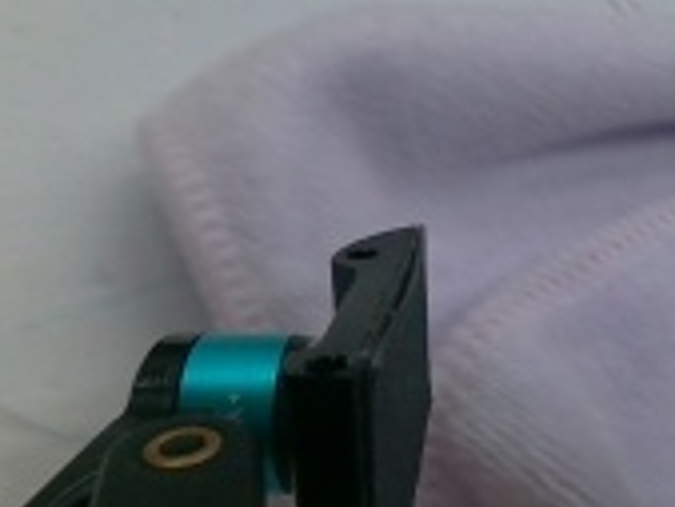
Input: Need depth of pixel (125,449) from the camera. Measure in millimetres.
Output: Around 70 millimetres.
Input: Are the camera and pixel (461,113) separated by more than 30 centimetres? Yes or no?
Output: no
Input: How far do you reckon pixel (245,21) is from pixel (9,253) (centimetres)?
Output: Estimated: 6.3 centimetres.
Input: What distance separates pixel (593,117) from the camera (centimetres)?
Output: That's 15.3 centimetres.
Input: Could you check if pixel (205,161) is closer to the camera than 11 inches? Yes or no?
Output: yes
